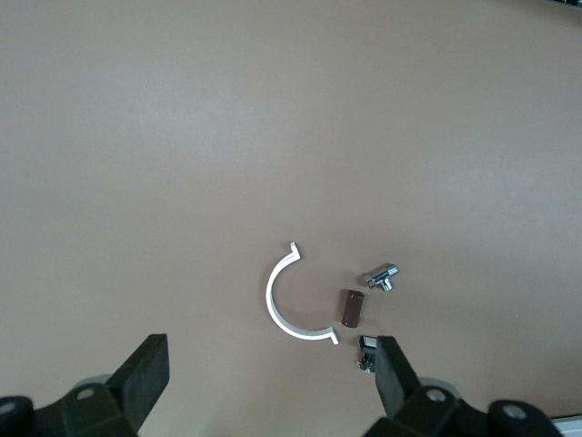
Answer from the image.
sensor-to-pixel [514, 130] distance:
0.598 m
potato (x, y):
potato not found
